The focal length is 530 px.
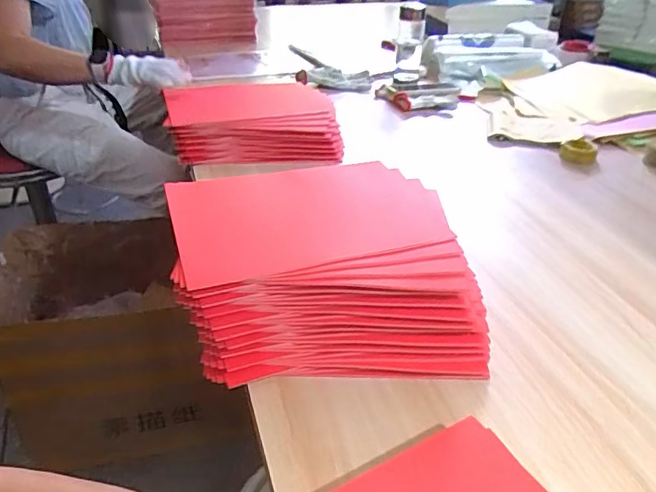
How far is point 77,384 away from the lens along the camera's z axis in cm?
115.1

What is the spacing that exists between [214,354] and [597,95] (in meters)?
1.219

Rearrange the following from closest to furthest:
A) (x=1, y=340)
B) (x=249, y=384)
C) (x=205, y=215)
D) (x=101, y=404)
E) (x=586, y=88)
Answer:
1. (x=249, y=384)
2. (x=205, y=215)
3. (x=1, y=340)
4. (x=101, y=404)
5. (x=586, y=88)

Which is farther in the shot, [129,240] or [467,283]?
[129,240]

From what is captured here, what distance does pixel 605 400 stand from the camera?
527 millimetres

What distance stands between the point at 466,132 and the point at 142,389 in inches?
36.51

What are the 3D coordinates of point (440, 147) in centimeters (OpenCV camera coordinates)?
(24.9, -21.8, 117.0)

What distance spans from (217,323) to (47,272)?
3.348 feet

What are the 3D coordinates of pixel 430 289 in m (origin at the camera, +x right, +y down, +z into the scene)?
(0.103, 0.044, 0.532)

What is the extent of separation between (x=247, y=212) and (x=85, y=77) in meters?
0.573

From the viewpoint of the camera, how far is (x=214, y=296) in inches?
20.28

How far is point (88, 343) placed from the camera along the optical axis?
1106mm

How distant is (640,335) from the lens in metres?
0.597

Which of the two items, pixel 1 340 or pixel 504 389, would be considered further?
pixel 1 340

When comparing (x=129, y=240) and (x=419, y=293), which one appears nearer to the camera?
(x=419, y=293)

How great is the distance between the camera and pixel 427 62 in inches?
59.22

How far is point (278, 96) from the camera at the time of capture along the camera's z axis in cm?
111.8

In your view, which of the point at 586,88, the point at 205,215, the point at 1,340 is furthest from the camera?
the point at 586,88

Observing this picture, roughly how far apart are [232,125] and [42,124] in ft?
1.834

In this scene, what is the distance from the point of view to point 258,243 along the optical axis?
0.718 metres

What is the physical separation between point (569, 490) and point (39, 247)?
51.61 inches

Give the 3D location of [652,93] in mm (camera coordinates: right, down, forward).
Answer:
(775, -364, 1262)

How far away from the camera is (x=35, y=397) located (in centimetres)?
112.6
